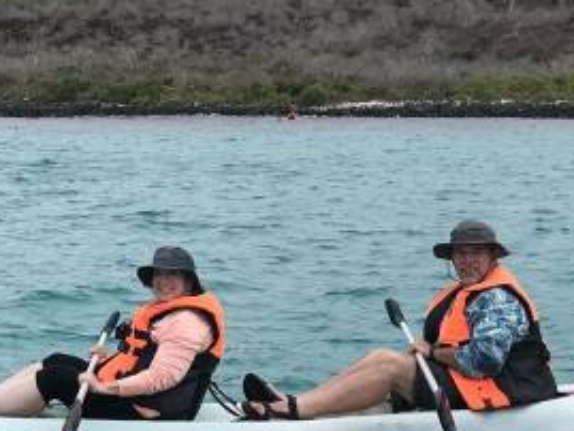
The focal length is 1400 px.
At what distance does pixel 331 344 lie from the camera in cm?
1227

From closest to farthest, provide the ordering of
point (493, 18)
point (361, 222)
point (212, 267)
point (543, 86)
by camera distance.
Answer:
point (212, 267) → point (361, 222) → point (543, 86) → point (493, 18)

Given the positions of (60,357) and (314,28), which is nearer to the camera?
(60,357)

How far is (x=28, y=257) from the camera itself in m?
17.6

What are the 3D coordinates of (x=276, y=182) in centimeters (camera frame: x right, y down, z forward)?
(-21, -63, 2675)

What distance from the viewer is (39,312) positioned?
13.7 m

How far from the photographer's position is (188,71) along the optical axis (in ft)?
167

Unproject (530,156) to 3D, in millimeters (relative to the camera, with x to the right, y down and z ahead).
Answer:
(5276, -1261, 30865)

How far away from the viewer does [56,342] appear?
482 inches

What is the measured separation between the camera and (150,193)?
82.3ft

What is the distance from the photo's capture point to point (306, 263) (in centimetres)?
1720

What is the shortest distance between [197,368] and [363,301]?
21.0ft

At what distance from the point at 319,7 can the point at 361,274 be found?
43408 mm

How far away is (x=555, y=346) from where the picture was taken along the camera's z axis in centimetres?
1226

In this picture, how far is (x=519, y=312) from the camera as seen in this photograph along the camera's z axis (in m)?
8.35

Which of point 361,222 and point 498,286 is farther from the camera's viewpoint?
point 361,222

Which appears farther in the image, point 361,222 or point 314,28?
point 314,28

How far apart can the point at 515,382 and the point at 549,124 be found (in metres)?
31.0

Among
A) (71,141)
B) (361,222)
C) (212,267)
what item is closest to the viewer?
(212,267)

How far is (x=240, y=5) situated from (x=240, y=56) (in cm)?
696

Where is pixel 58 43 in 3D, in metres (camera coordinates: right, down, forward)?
(-9.31, -6.99, 57.13)

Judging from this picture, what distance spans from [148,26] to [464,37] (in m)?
13.4

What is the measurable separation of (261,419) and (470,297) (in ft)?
4.83
